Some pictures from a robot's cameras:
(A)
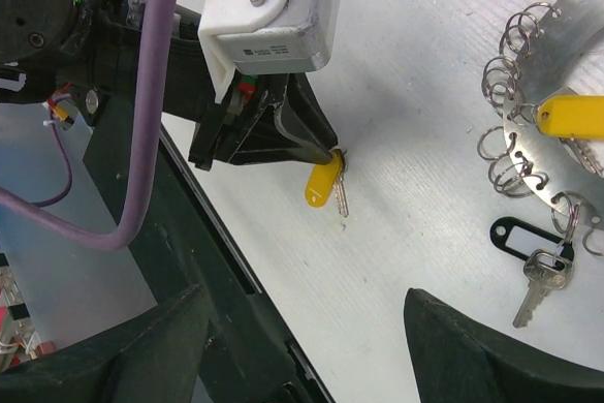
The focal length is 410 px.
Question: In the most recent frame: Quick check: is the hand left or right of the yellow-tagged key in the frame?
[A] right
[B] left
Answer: [B] left

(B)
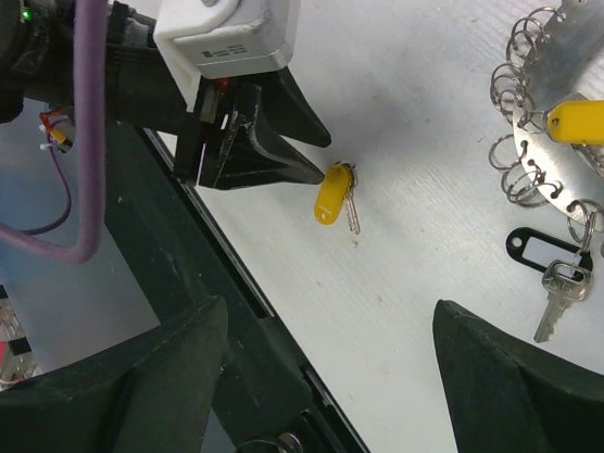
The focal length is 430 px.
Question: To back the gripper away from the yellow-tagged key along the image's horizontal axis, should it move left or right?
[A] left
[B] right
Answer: [A] left

